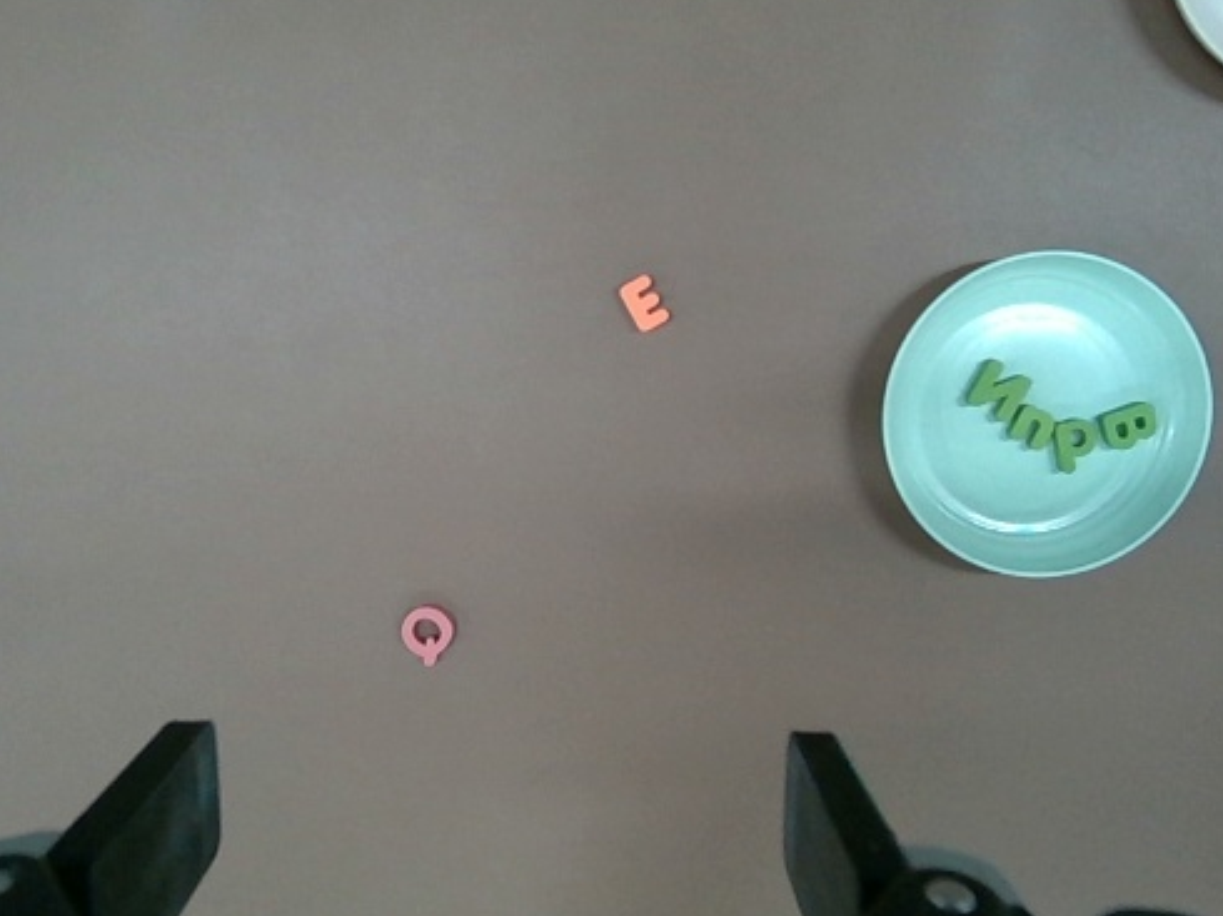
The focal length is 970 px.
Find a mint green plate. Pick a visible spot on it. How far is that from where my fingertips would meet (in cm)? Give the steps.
Where the fingertips would meet: at (503, 778), depth ≈ 16.4 cm
Mint green plate: at (1074, 325), depth ≈ 59.4 cm
Forward = object depth - fingertip depth = 59.4 - 16.4 = 43.0 cm
Right of the fingertips ≈ 32.5 cm
Down from the fingertips ≈ -11.6 cm
Distance = √(forward² + right² + down²) = √(43.0² + 32.5² + (-11.6)²) = 55.1 cm
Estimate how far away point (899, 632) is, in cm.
62.2
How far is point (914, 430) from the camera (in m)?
0.599
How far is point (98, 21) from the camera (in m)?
0.596
